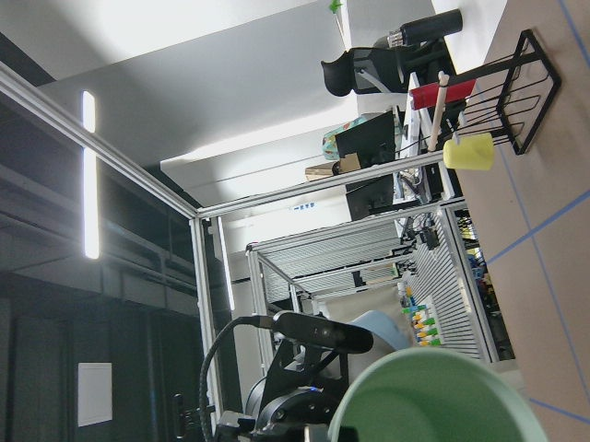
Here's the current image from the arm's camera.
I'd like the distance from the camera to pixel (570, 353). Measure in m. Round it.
About 0.76 m
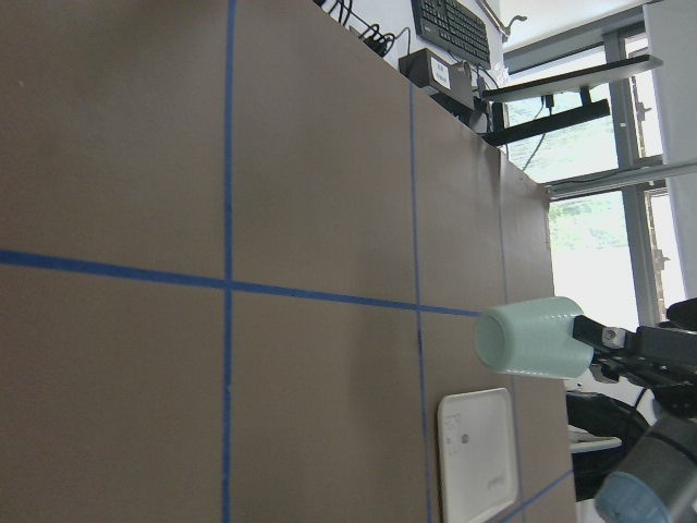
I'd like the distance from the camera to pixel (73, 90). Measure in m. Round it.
About 0.42 m
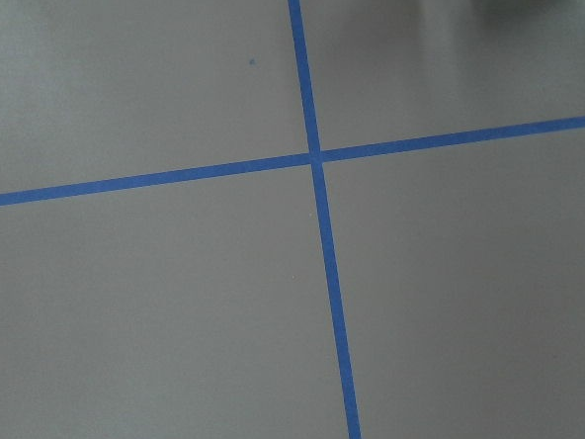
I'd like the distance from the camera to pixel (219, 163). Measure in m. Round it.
About 0.40 m
